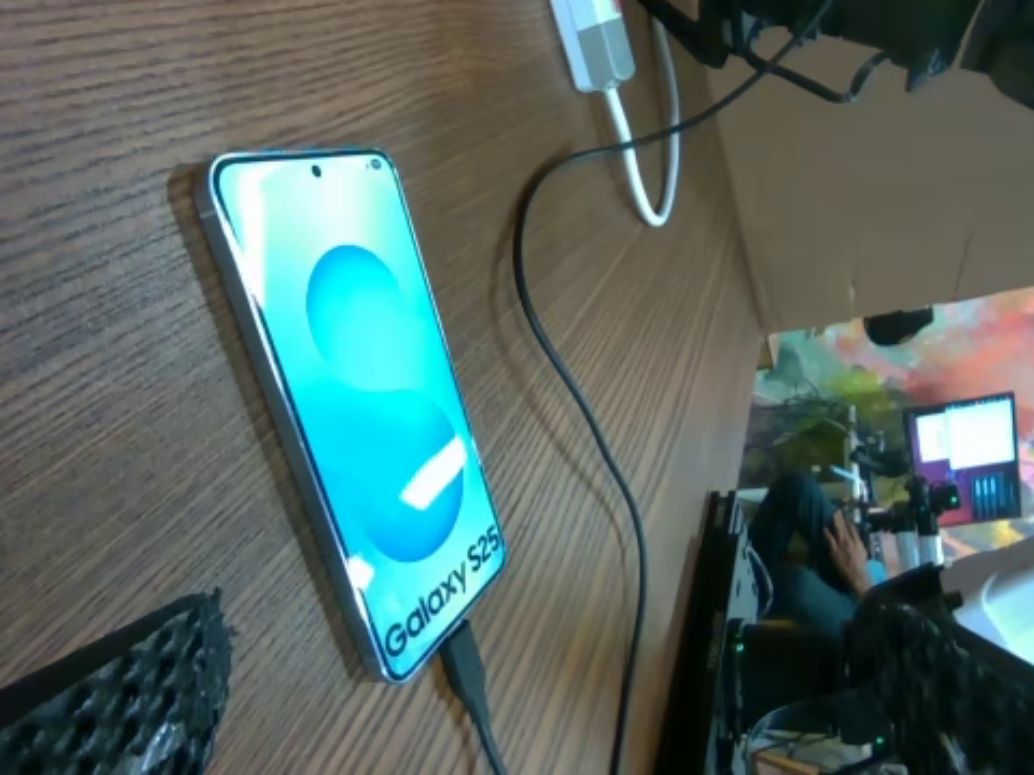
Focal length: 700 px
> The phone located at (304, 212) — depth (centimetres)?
Around 18.1 cm.
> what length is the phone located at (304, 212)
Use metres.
Around 0.143 m.
